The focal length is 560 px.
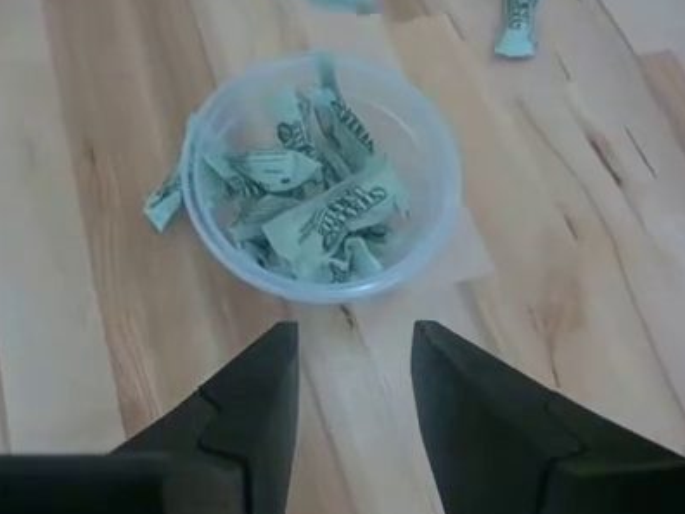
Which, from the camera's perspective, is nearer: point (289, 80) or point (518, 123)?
point (289, 80)

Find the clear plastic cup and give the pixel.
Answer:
(322, 175)

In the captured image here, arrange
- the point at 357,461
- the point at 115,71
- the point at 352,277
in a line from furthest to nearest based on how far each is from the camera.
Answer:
the point at 115,71
the point at 357,461
the point at 352,277

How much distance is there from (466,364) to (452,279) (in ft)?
0.58

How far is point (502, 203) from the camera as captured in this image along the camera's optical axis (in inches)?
10.94

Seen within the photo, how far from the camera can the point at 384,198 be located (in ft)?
0.70

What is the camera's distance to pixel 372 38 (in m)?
0.30

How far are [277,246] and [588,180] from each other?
17.0cm

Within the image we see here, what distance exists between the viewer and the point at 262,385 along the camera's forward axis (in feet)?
0.25

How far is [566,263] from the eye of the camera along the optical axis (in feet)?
0.89

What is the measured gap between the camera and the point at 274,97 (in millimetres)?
230

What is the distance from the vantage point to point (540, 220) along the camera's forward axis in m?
0.28

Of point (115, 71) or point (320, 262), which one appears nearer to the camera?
point (320, 262)

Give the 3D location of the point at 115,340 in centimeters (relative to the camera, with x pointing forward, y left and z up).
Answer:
(23.3, 9.7, -3.5)

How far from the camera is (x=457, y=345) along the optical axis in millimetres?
96

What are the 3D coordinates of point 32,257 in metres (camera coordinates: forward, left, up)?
(0.240, 0.139, 0.000)

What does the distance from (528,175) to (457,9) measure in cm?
10.8

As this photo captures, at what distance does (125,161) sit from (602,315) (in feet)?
0.77
